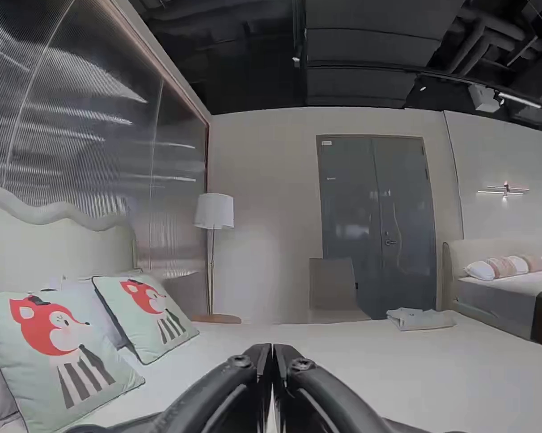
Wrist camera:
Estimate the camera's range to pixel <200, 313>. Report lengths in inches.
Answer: 99 in.
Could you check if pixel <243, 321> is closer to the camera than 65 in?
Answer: No.
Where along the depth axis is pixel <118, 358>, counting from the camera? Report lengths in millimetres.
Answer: 583 mm.
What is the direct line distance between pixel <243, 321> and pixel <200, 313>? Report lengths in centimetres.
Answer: 56 cm.
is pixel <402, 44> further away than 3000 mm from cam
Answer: No.
